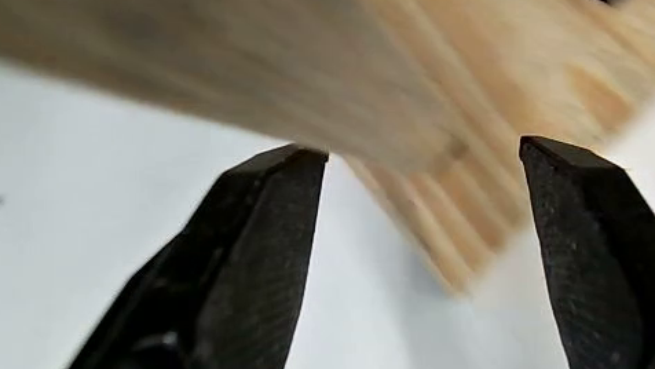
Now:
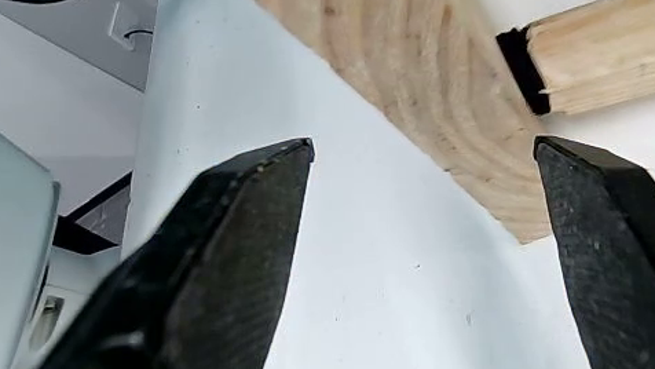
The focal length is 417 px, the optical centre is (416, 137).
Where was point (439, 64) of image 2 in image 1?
moved
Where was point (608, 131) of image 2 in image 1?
[338, 168]
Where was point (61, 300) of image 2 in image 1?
out of view
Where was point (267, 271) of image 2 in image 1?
on the gripper
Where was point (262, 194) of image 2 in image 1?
on the gripper
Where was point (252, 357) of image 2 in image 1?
on the gripper
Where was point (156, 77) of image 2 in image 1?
out of view
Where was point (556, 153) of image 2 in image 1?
on the gripper
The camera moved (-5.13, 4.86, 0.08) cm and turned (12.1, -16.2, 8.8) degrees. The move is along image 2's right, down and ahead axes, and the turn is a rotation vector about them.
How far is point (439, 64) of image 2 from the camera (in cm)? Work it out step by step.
In image 1: it moved, so can't triangulate
Depth: about 9.4 cm
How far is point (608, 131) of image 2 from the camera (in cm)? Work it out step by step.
In image 1: (338, 168)
Lens distortion: small
Corrected for the turn = (338, 168) rotated by (-12.1, 16.2, -8.8) degrees = (469, 262)
Disparity in x = 469 - 608 = -139 px
Pixels from centre = 469 - 416 = 53 px
Depth = (focal length * move right - pixels from centre * move ahead) / disparity = (417 * (-5.13) - 53 * 0.08) / (-139) = (-2139.21 - 4.24) / (-139) = -2143.45 / (-139) = 15.4 cm
